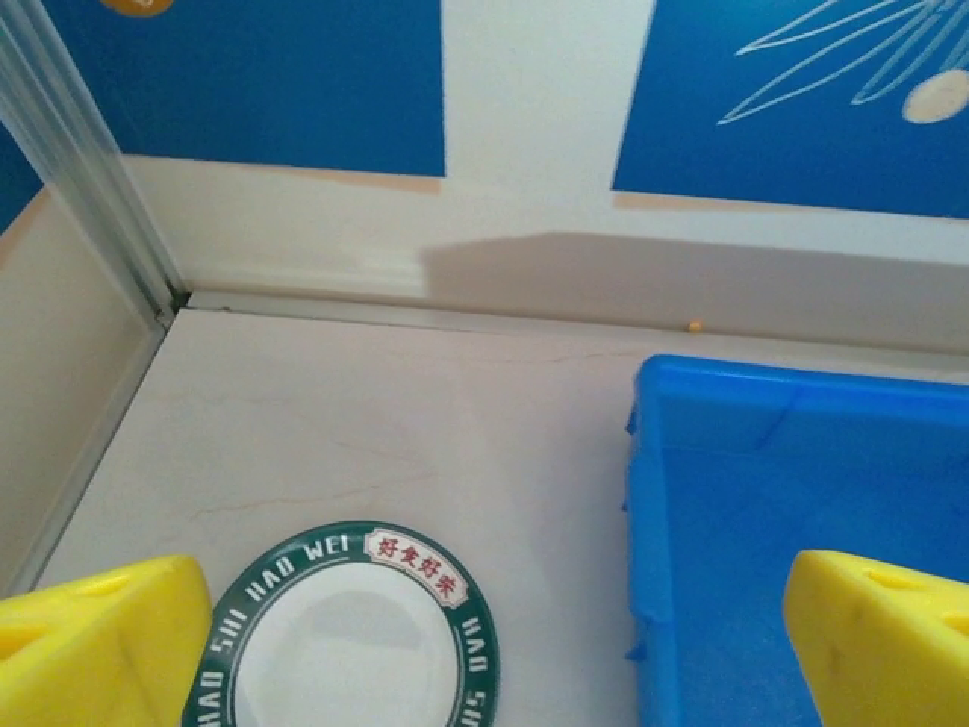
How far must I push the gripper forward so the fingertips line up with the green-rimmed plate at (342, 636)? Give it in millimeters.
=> 190 mm
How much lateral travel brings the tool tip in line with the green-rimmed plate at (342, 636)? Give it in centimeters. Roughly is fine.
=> left by 9 cm
